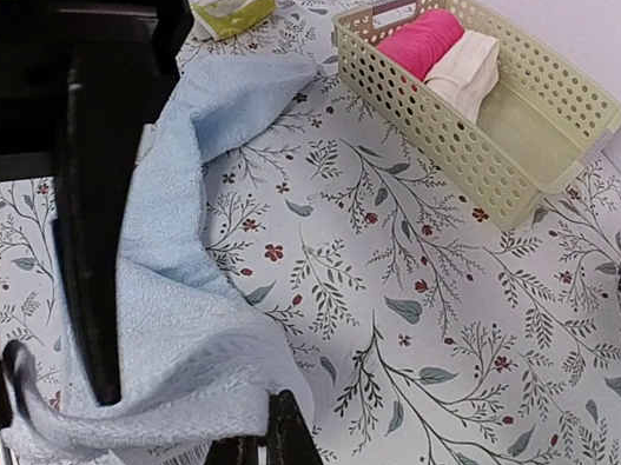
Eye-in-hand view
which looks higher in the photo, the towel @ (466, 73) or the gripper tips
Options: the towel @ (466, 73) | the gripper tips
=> the towel @ (466, 73)
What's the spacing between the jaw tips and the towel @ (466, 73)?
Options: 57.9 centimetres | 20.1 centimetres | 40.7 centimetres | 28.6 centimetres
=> 40.7 centimetres
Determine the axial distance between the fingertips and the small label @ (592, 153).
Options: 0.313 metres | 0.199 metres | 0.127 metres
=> 0.199 metres
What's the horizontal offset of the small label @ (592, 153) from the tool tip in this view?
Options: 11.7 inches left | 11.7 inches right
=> 11.7 inches right
